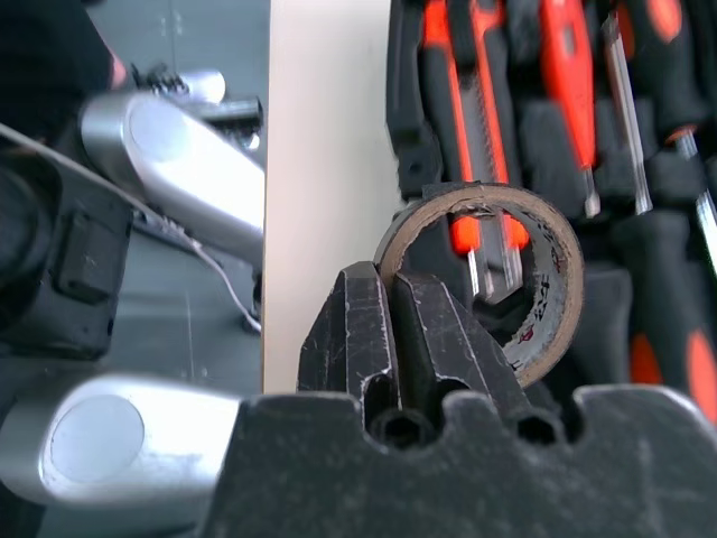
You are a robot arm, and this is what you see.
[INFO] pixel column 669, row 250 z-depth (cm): 15.1
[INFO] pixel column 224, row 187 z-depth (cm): 39.1
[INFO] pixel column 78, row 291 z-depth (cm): 29.4
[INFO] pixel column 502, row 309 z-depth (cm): 15.3
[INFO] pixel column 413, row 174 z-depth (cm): 16.4
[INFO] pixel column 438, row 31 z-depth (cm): 18.9
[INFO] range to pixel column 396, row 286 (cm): 9.1
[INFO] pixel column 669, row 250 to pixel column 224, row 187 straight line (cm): 33.3
